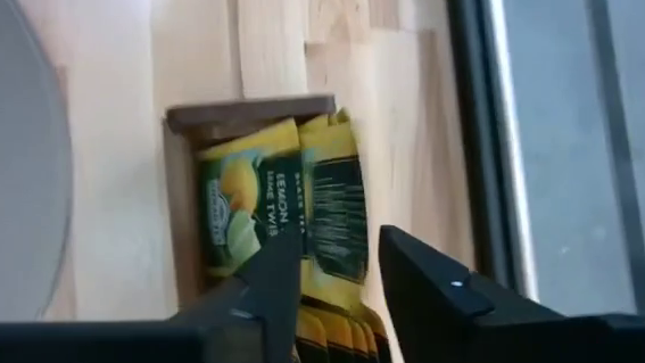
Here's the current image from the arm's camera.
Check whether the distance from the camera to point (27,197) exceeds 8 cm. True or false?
true
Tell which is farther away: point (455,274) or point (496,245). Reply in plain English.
Of the pair point (455,274) and point (496,245), the one farther out is point (496,245).
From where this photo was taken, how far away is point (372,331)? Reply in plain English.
Point (372,331) sits 13.8 cm from the camera.
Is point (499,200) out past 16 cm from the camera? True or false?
true
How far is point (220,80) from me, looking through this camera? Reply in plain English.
From the lens, point (220,80) is about 21.2 cm away.
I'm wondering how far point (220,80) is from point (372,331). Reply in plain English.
The segment joining point (372,331) and point (220,80) has a length of 15.7 cm.
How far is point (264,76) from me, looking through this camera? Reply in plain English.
From the lens, point (264,76) is about 21.7 cm away.
